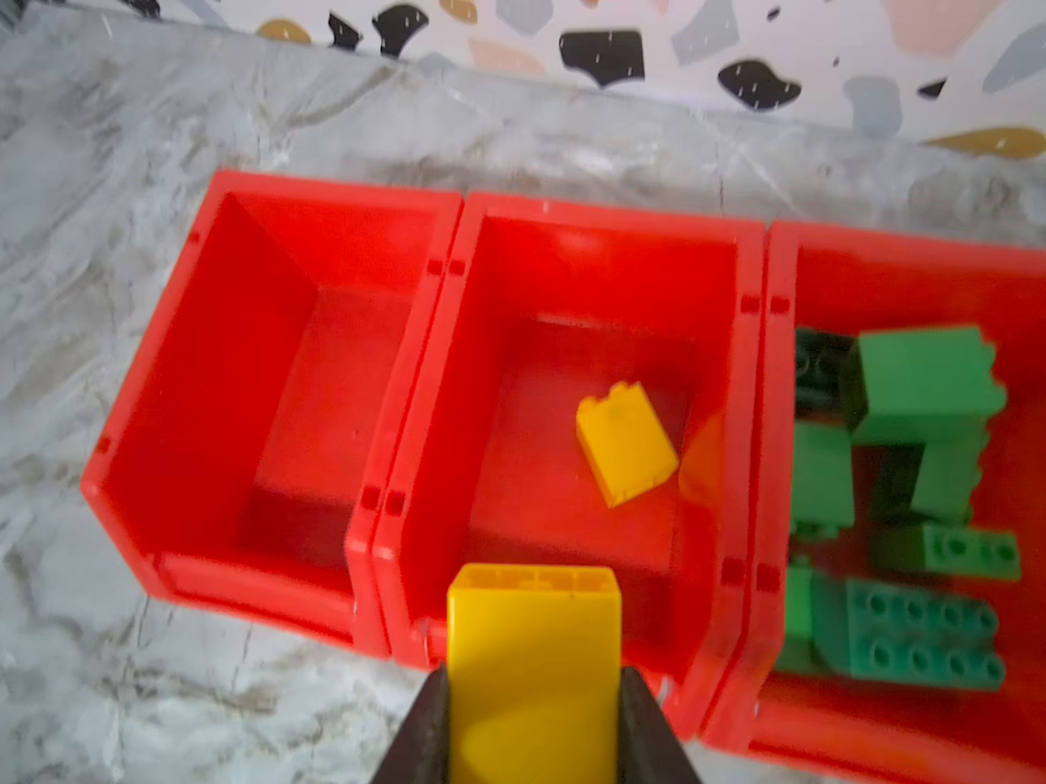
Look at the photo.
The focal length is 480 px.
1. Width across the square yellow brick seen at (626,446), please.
Probably around 3.5 centimetres.
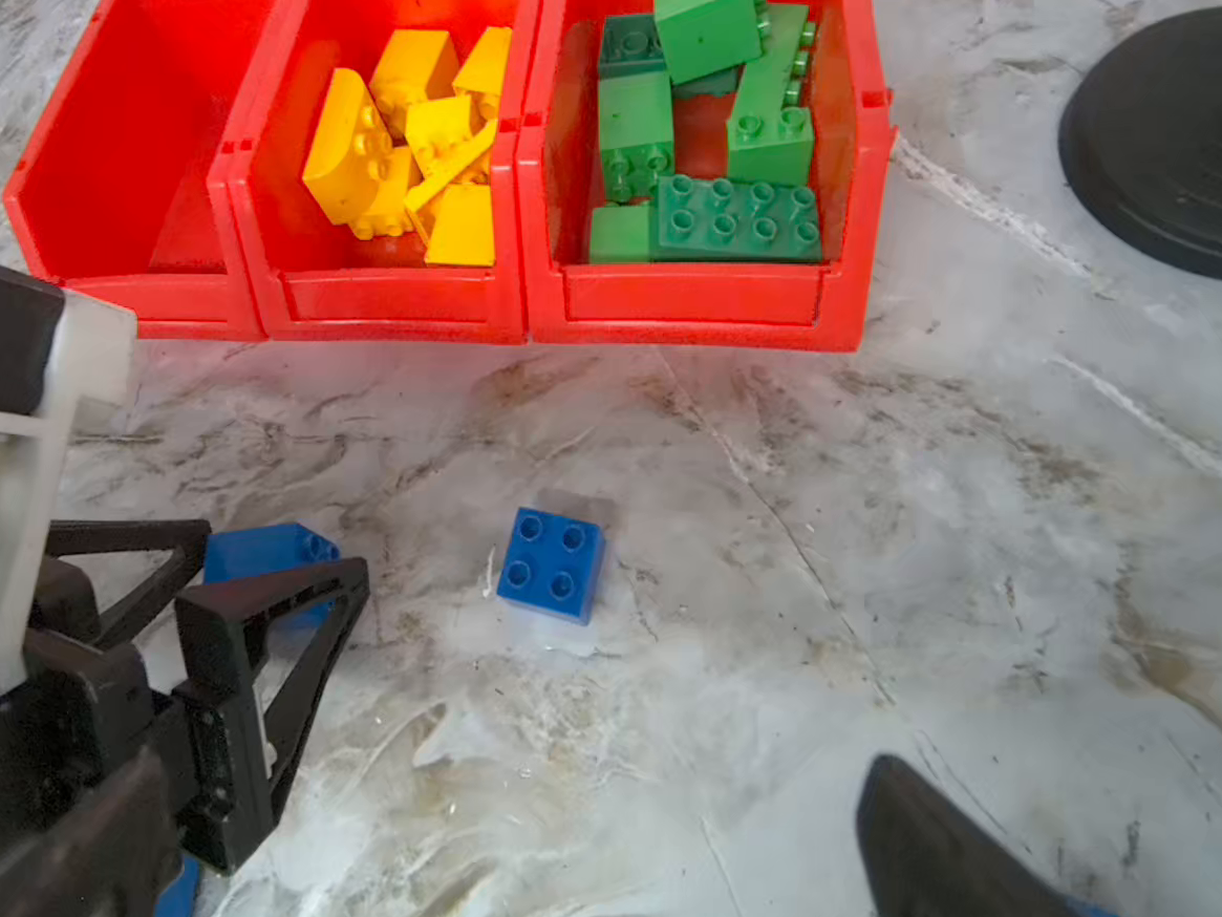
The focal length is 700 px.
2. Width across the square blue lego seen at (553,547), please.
Probably around 3.3 centimetres.
